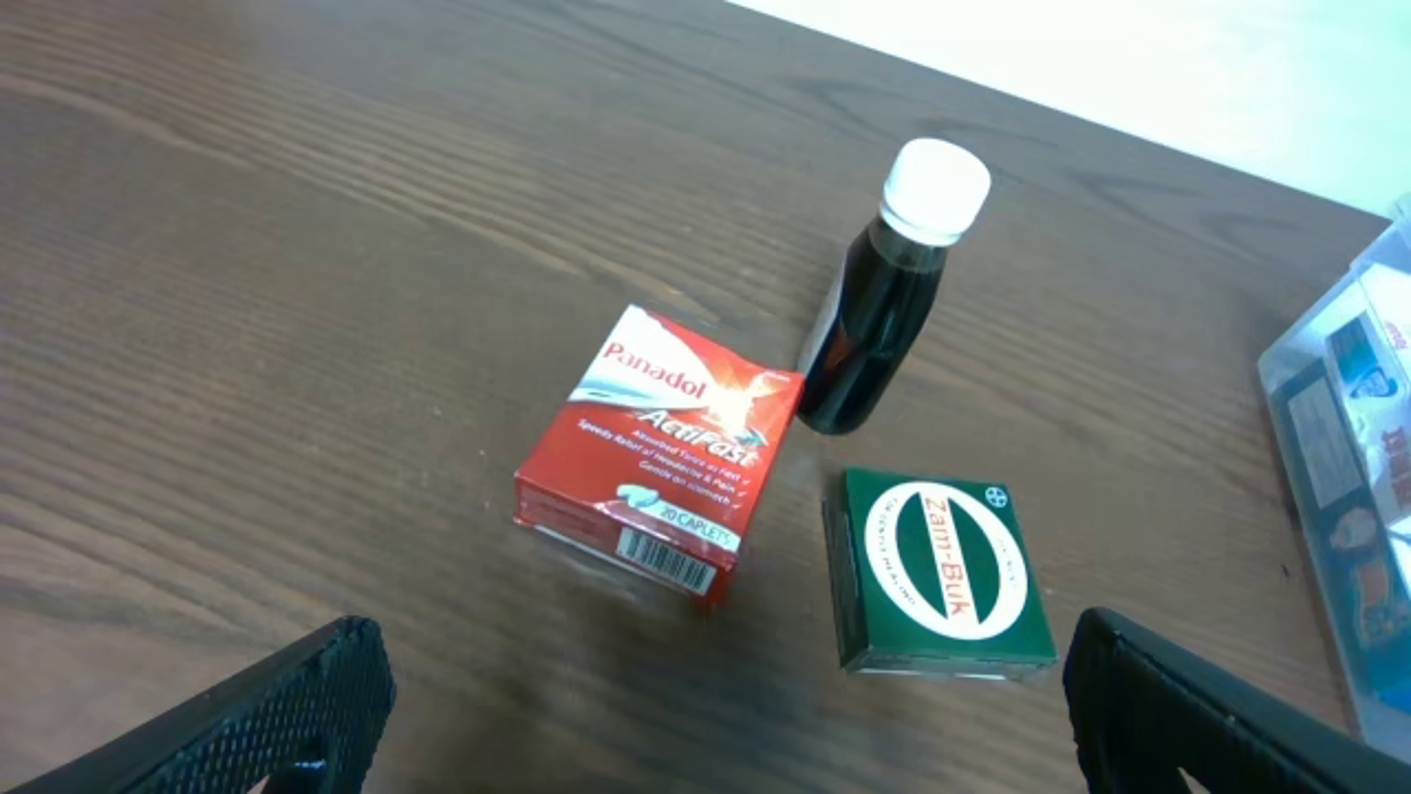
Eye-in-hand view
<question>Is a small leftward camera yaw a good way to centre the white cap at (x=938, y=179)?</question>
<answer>no</answer>
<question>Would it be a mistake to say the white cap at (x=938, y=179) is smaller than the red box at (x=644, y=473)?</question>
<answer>no</answer>
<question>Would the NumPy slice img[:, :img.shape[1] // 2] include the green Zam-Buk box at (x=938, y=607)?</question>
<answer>no</answer>
